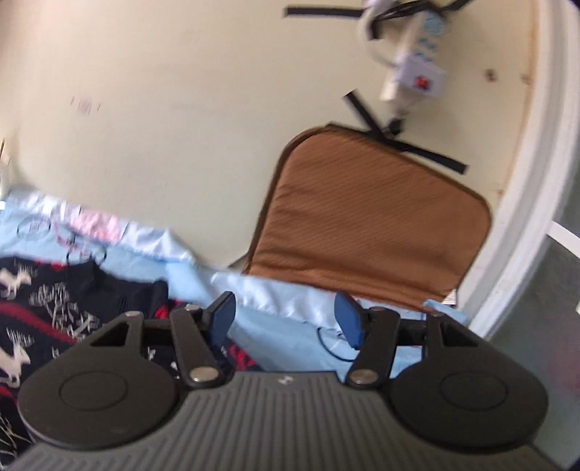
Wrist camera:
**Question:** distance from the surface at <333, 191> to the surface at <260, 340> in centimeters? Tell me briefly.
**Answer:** approx 20.1 cm

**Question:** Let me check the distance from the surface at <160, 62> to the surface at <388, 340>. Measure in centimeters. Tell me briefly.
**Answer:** They're about 41.8 cm apart.

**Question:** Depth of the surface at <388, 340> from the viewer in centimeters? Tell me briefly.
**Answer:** 7.2 cm or so.

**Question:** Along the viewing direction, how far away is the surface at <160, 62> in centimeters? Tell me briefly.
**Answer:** Close to 29.4 cm.

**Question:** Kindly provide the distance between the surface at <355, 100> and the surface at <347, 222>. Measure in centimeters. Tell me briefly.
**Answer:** Roughly 15.8 cm in a straight line.

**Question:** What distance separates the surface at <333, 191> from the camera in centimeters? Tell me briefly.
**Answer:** Looks like 33.4 cm.

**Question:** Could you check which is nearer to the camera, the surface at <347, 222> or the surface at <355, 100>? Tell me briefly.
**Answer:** The nearer one is the surface at <355, 100>.

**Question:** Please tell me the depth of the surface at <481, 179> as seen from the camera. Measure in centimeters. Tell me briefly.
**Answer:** That's 32.9 cm.

